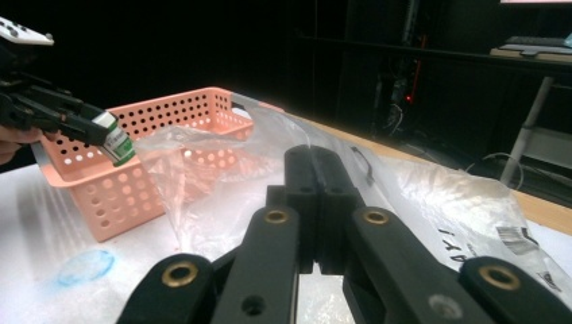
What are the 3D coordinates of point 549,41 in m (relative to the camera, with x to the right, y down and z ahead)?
(0.984, -0.449, 1.087)

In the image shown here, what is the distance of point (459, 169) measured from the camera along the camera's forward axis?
5.577 ft

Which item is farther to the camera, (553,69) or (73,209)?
(553,69)

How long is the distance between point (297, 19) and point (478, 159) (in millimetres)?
1252

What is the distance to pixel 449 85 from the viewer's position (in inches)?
69.24

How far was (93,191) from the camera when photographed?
0.949 feet

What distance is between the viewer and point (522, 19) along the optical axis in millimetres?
1462

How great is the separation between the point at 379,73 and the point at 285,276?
198.7cm

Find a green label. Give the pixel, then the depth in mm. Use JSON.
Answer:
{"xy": [116, 146], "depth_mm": 331}

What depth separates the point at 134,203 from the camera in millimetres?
326

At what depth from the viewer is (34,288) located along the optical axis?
26.9 centimetres

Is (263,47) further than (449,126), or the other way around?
(449,126)

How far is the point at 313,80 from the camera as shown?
158.0cm

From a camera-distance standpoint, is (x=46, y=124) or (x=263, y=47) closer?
(x=46, y=124)

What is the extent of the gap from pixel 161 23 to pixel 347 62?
912 mm

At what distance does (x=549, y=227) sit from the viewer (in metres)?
0.349

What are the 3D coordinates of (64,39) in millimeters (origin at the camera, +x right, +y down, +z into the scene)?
(-657, -362, 864)

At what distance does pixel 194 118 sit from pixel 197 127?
2.0 cm
